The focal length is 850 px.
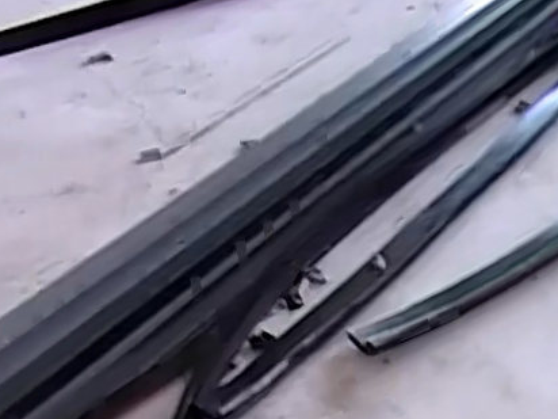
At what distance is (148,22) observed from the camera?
41.77 inches

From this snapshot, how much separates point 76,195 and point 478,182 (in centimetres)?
36.6

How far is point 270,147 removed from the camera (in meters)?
0.68

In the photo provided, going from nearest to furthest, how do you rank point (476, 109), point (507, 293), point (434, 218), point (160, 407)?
point (160, 407) < point (507, 293) < point (434, 218) < point (476, 109)

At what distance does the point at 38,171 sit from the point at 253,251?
26.5 cm

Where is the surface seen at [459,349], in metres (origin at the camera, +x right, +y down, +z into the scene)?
(0.129, 0.100, 0.603)

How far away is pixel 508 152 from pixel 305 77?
0.872ft

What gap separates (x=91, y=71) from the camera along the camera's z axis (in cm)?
96.6

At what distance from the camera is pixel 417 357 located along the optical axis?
1.973 feet

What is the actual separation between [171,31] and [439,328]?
0.57 m

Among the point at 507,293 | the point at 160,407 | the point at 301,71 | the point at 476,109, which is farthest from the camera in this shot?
the point at 301,71

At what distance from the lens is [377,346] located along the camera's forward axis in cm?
59.7

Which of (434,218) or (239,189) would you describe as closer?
(239,189)

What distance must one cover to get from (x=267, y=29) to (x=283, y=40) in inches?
0.93

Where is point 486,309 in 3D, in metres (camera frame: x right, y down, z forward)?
(0.156, 0.075, 0.630)

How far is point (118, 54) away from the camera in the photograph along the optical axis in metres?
0.99

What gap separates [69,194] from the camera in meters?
0.79

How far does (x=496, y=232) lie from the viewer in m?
0.71

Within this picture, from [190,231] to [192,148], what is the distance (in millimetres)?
221

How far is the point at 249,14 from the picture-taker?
3.468ft

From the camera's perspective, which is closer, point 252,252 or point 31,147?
point 252,252

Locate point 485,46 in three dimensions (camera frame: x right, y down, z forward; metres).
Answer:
(0.215, -0.169, 0.878)

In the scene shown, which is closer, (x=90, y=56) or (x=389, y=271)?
(x=389, y=271)
